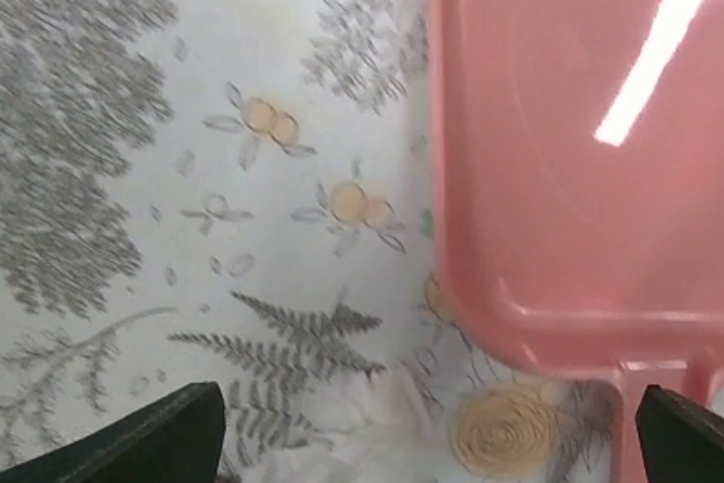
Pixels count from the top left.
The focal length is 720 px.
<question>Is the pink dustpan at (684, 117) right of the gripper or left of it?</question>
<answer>right</answer>
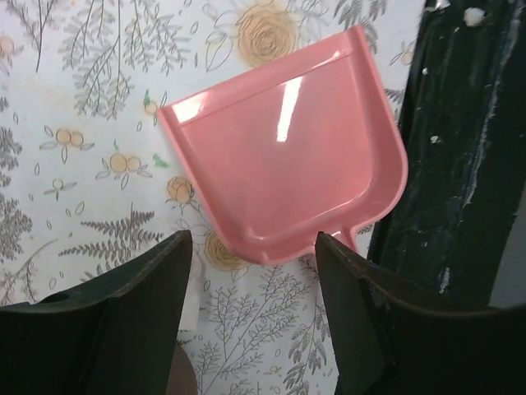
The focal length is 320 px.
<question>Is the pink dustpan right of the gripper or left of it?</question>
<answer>right</answer>
